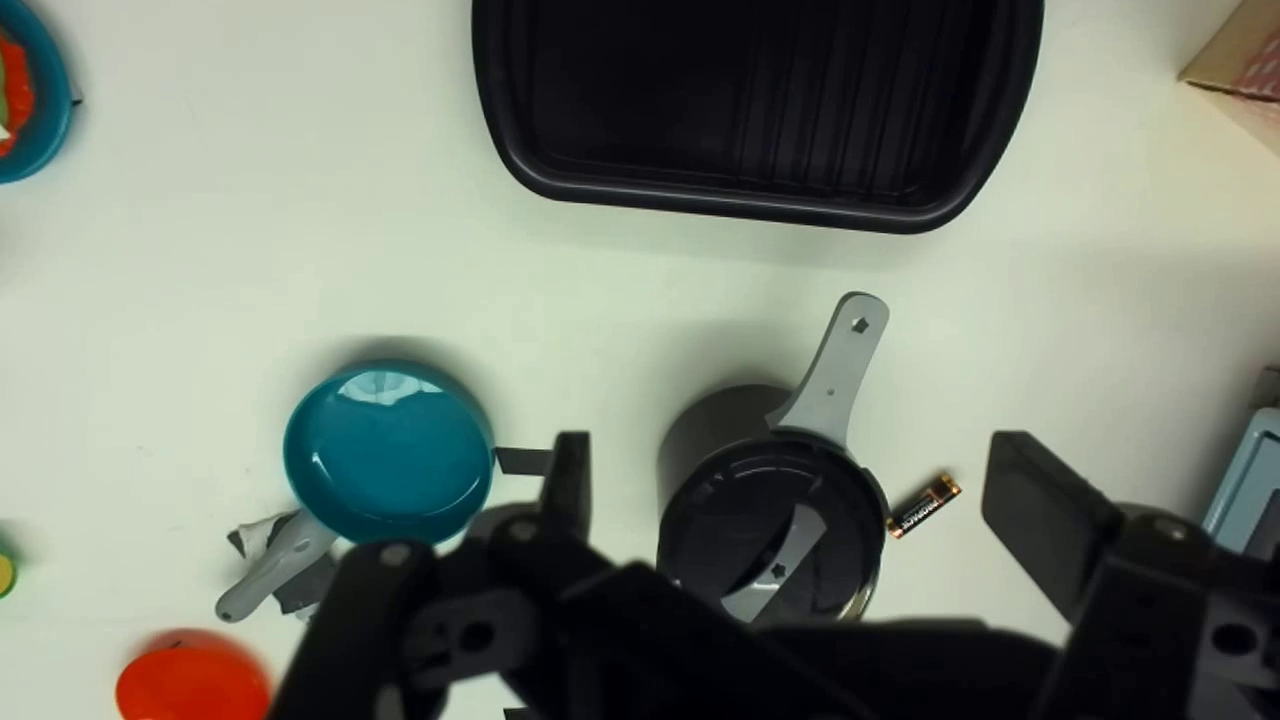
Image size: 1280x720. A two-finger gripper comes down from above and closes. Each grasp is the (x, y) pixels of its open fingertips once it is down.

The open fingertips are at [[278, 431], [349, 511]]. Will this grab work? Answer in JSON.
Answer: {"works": false, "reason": "finger_hits_object"}

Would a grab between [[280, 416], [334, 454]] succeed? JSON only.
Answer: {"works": true}

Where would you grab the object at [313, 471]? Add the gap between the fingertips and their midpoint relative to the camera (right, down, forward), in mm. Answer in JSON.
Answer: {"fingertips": [[277, 501], [352, 442]], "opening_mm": 63, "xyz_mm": [-192, 65, 430]}

